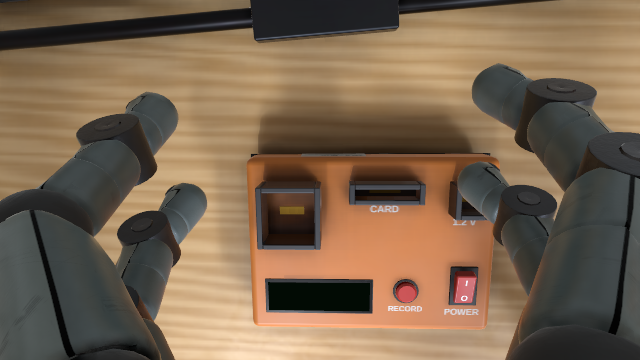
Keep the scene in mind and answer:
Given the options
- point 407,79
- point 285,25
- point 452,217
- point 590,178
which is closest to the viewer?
point 590,178

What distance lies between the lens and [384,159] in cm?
27.8

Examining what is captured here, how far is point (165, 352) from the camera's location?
90 mm

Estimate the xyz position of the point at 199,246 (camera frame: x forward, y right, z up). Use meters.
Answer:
(0.336, -0.108, -0.060)

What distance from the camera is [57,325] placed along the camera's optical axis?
48 mm

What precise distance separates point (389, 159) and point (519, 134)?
17.1 centimetres

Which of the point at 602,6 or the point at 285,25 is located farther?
the point at 602,6

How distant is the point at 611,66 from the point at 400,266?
0.23 metres

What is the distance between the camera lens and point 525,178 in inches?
12.36

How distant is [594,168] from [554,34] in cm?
28.0

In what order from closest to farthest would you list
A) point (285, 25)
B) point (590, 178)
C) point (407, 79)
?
point (590, 178), point (285, 25), point (407, 79)

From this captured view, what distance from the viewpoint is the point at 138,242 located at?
0.388ft

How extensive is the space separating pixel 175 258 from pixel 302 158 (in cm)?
16.1

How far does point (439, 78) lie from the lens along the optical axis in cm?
30.2

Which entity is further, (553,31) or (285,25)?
(553,31)

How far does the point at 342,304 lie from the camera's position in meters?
0.30

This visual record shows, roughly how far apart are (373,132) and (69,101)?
258mm

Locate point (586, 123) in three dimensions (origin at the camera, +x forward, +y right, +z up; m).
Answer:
(0.082, 0.059, 0.012)

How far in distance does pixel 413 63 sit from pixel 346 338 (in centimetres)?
25.0

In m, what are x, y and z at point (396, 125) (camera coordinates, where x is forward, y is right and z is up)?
(0.310, 0.063, 0.045)

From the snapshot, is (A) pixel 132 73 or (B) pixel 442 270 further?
(A) pixel 132 73

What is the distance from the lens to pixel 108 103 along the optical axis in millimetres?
316

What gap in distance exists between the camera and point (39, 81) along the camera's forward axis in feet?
1.03
